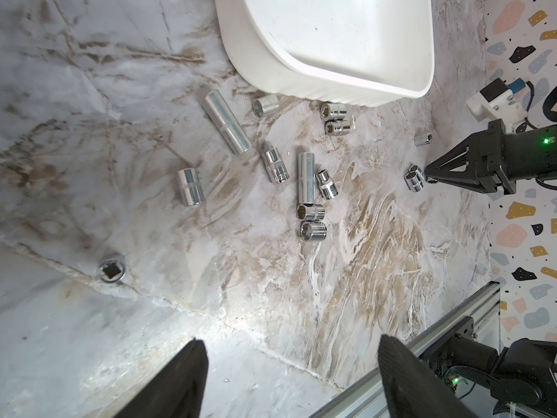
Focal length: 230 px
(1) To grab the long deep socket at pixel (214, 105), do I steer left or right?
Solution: left
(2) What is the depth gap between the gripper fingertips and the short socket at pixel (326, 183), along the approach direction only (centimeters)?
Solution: ~17.3 cm
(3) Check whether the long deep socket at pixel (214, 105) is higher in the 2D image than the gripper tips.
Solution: yes
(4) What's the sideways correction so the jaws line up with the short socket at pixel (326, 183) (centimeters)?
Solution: 3.4 cm right
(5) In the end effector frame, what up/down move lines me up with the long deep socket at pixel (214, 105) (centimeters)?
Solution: 7.9 cm up
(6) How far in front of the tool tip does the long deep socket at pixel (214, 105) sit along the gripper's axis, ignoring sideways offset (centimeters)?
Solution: ~13.4 cm
